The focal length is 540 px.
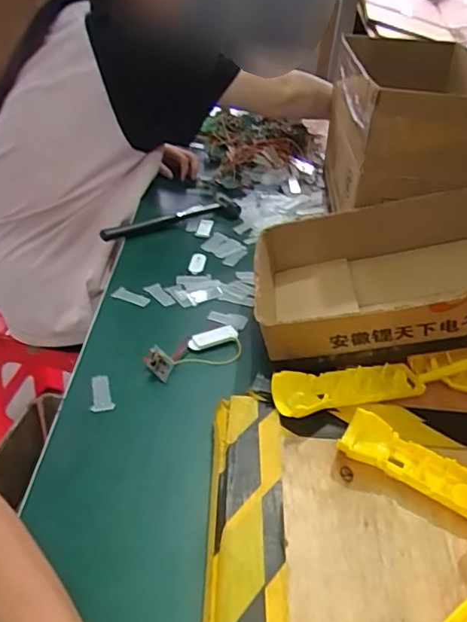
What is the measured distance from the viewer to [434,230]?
69.7 cm

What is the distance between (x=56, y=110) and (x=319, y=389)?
0.66m

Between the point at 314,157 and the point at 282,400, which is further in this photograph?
the point at 314,157

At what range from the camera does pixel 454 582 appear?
40.5 cm

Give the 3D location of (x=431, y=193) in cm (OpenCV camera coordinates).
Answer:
(25.1, -14.8, 67.7)

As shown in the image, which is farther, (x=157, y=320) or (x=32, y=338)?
(x=32, y=338)

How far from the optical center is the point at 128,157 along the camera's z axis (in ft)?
3.00

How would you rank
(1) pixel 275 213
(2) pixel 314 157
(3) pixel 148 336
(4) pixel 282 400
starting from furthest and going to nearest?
(2) pixel 314 157 > (1) pixel 275 213 > (3) pixel 148 336 > (4) pixel 282 400

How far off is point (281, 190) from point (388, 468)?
25.35 inches

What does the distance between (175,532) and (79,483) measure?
0.333 feet

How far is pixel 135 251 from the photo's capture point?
31.31 inches

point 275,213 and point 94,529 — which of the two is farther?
point 275,213

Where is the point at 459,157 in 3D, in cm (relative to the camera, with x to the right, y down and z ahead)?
(27.7, -18.8, 65.6)

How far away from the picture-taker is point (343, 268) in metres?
0.71

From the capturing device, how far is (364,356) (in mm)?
558

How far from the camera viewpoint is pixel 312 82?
1.01 m

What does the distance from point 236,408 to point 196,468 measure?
0.07 metres

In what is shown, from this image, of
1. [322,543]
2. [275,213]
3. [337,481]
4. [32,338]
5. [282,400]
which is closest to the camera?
[322,543]

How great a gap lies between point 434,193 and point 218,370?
0.35 meters

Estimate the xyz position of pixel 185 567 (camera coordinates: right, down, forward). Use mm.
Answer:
(-37, 196, 412)

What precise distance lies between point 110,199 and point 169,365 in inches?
17.48

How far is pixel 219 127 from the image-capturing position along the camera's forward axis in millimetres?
1204

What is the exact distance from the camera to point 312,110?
0.99m
